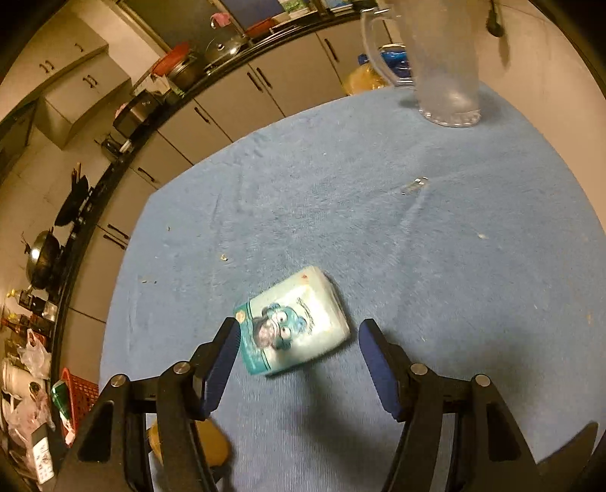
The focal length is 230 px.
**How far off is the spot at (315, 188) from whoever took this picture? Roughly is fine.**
0.22 metres

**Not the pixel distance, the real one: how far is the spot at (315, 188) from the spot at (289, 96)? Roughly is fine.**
1.12 metres

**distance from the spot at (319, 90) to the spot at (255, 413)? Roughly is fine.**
1.30 metres

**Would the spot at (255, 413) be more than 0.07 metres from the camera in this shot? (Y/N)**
Y

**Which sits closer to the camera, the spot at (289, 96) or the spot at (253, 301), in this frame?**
the spot at (253, 301)

